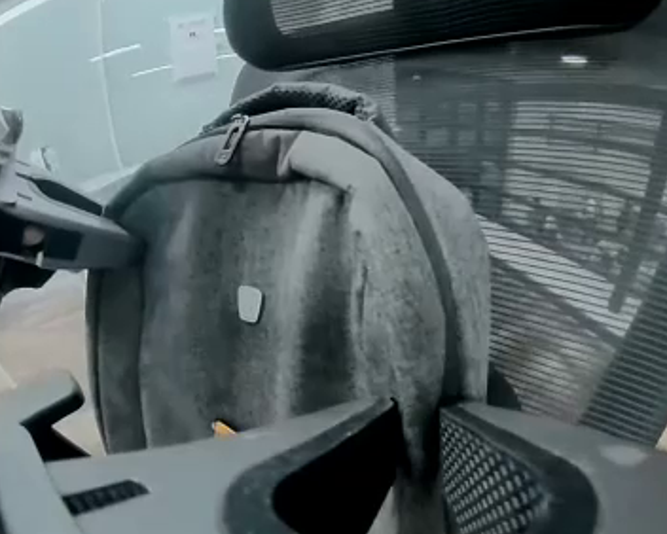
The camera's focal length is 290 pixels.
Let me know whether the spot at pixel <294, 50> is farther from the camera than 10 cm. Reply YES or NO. YES
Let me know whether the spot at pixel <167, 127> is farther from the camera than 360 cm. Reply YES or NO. NO
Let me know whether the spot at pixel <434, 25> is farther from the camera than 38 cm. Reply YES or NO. NO
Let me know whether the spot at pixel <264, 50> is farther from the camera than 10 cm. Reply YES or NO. YES
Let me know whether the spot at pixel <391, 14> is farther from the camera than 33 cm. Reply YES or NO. NO
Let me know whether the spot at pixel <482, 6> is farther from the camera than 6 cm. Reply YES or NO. YES
